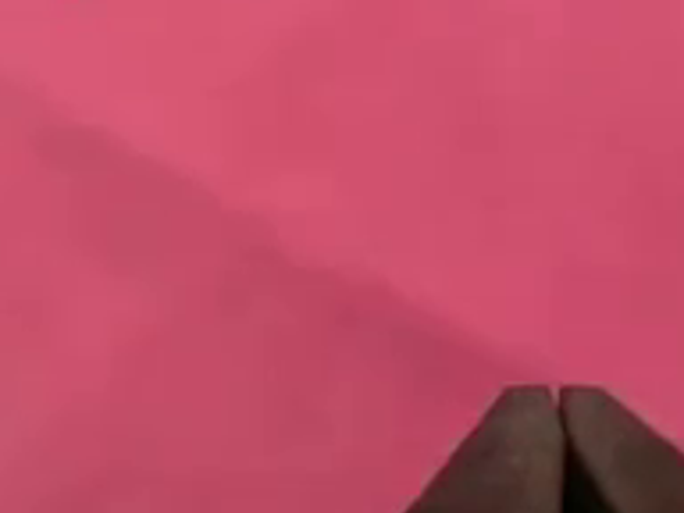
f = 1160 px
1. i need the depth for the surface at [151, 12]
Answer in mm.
210 millimeters.
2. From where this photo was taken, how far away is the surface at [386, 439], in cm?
It's about 16.0 centimeters away.
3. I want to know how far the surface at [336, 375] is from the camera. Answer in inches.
Estimated at 6.6 inches.
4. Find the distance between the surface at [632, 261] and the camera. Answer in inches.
6.4 inches from the camera.
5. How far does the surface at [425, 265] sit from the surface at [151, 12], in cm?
Just about 7.5 centimeters.
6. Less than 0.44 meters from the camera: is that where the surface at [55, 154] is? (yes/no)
yes
